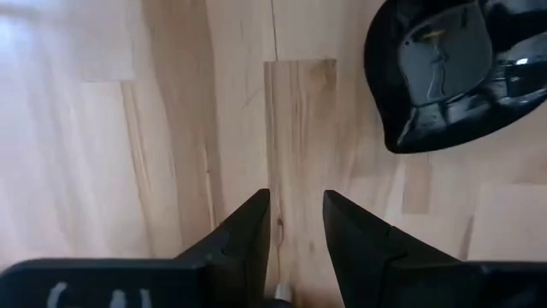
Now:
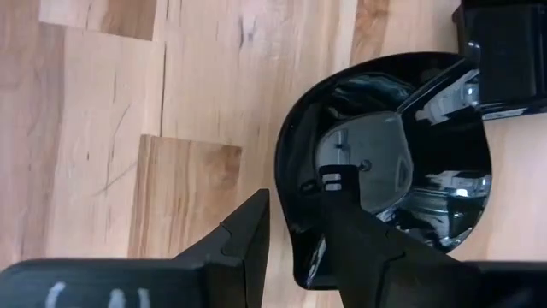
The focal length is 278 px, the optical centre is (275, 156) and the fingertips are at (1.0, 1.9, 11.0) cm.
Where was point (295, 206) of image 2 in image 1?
[384, 96]
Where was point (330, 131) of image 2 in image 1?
[412, 29]
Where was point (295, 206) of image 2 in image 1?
[384, 96]
